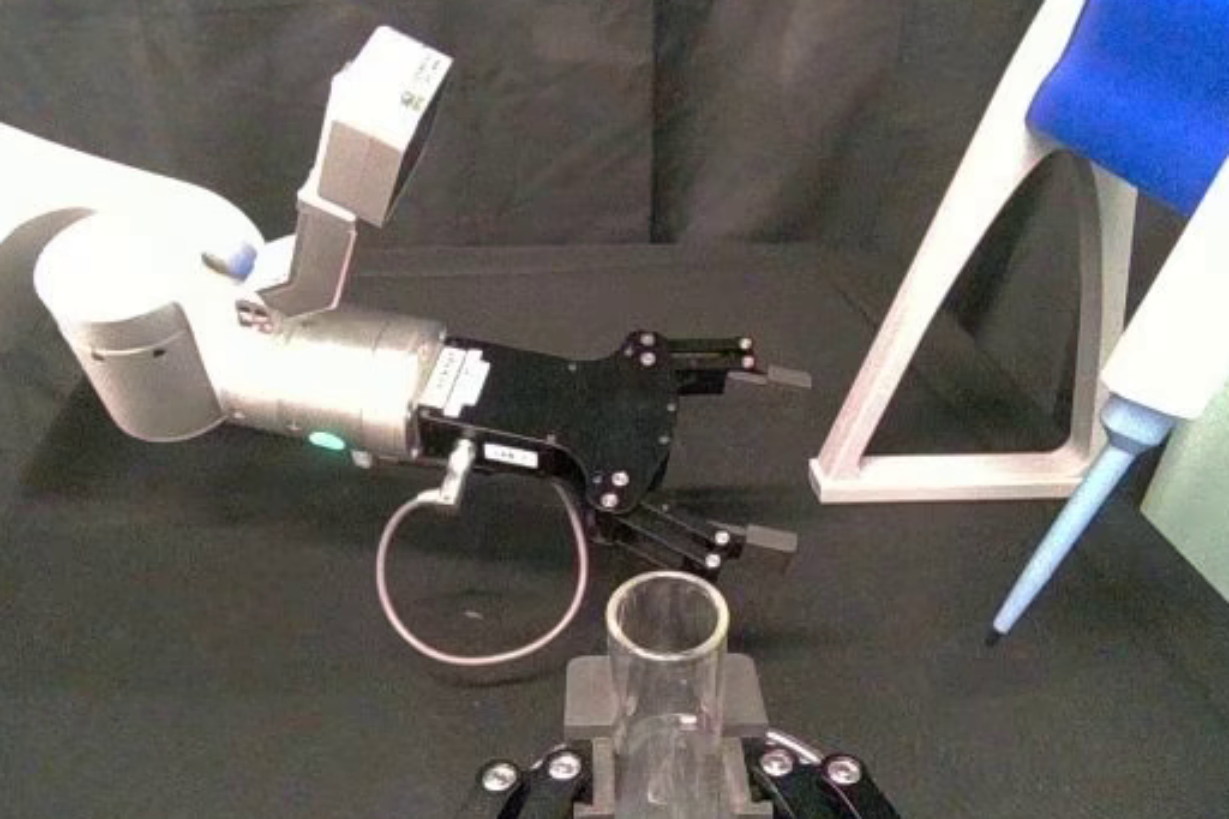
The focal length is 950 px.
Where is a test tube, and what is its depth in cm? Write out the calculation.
Pixel: (668, 618)
Opposite edges: (615, 726), (721, 726)
Size in the image = 721 - 615 = 106 px
Actual size ~ 1.6 cm
Depth = focal length * actual size / size in the image = 950 * 1.6 / 106 = 14.3 cm
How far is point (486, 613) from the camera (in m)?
0.427
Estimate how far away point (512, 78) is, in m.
0.723
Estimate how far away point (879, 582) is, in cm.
46.1
